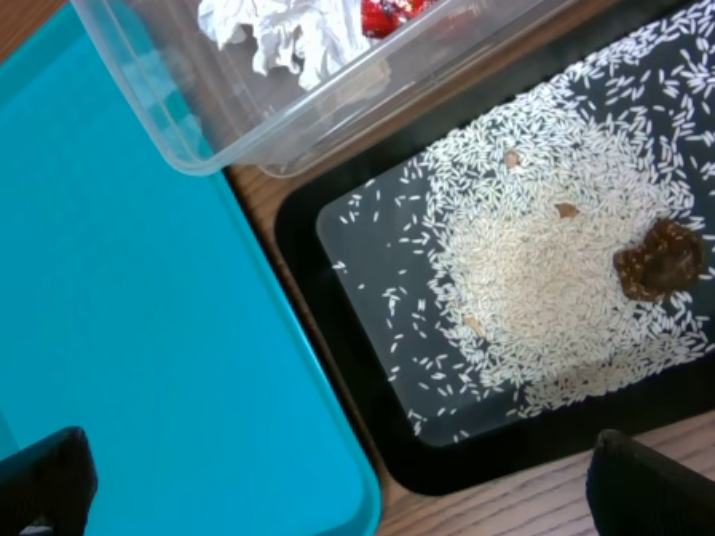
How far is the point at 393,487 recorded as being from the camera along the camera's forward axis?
0.33 m

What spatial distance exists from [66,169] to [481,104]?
0.30 meters

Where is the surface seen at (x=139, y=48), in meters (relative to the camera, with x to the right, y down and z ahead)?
(-0.113, -0.114, 0.262)

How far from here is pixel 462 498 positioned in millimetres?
320

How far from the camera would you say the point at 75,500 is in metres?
0.09

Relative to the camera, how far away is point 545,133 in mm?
281

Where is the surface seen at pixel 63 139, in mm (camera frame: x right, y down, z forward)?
(-216, -94, 370)

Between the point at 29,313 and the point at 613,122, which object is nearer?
the point at 613,122

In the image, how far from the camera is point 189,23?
0.32 metres

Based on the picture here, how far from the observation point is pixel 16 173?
0.39 metres

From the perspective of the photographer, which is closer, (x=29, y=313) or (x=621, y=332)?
(x=621, y=332)

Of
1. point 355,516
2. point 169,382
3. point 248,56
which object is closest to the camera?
point 248,56

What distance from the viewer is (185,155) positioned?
9.26 inches

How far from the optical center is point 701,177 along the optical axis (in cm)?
26.4

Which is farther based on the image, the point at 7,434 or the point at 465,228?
the point at 7,434

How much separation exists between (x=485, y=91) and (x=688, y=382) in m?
0.19

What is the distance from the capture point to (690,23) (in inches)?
10.13

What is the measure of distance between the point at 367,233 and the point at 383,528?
0.19 metres

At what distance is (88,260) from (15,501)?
34.3 cm

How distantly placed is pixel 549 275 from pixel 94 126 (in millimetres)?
320

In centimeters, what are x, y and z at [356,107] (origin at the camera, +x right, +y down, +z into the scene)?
(-0.1, -9.0, 29.1)

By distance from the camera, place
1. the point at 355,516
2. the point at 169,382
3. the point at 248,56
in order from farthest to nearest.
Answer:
the point at 169,382 → the point at 355,516 → the point at 248,56

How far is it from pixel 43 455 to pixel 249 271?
264 mm
